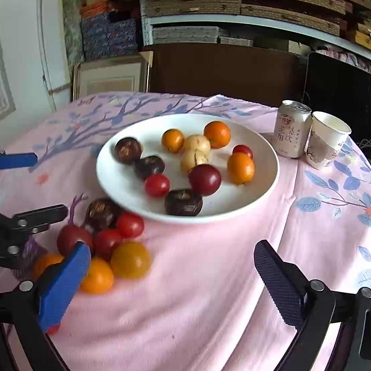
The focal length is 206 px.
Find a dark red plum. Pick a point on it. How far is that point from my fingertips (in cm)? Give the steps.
Where the fingertips would meet: pixel (174, 242), depth ≈ 12.9 cm
Dark red plum: pixel (204, 179), depth ≈ 23.3 cm
Ahead = object depth - fingertip depth = 23.3 - 12.9 = 10.4 cm
Right of the fingertips ≈ 3.5 cm
Down from the fingertips ≈ -4.2 cm
Total distance = √(ahead² + right² + down²) = √(10.4² + 3.5² + (-4.2)²) = 11.7 cm
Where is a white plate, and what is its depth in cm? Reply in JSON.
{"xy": [265, 188], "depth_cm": 22.5}
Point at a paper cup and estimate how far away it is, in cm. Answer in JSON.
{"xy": [326, 144], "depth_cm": 25.1}
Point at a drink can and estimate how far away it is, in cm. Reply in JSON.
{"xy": [292, 133], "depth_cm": 28.8}
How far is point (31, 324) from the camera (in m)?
0.04
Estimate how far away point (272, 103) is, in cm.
92.7
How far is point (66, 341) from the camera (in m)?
0.13
